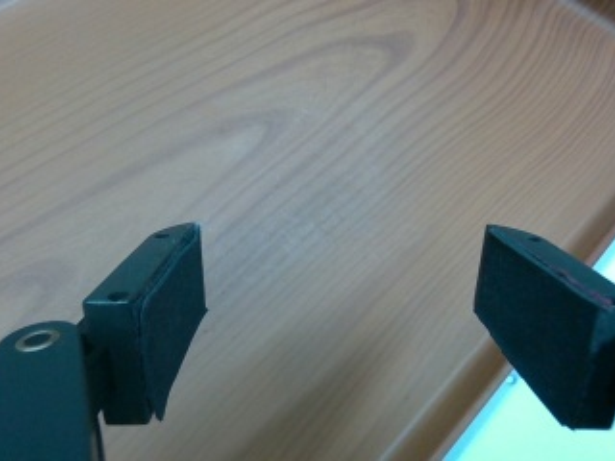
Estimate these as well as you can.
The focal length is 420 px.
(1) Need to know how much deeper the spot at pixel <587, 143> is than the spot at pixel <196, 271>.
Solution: 8.6 cm
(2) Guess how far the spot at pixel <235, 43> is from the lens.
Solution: 19.1 cm
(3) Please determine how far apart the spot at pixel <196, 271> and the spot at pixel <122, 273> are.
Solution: 2.2 cm
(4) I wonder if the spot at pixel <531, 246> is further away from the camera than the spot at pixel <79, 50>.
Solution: No
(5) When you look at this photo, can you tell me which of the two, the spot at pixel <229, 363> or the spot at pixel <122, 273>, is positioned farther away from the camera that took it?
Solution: The spot at pixel <229, 363>
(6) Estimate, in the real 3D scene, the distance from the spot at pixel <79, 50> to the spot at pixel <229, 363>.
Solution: 15.4 cm
